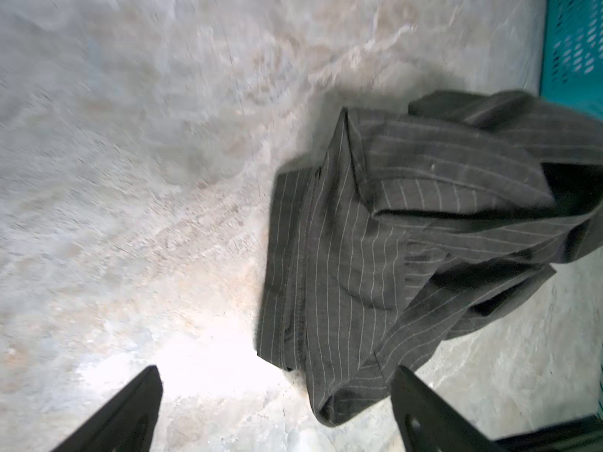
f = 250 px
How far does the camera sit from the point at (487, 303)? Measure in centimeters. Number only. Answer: 28.9
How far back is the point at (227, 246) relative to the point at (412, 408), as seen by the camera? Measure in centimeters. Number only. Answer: 14.4
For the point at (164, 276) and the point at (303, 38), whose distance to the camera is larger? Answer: point at (303, 38)
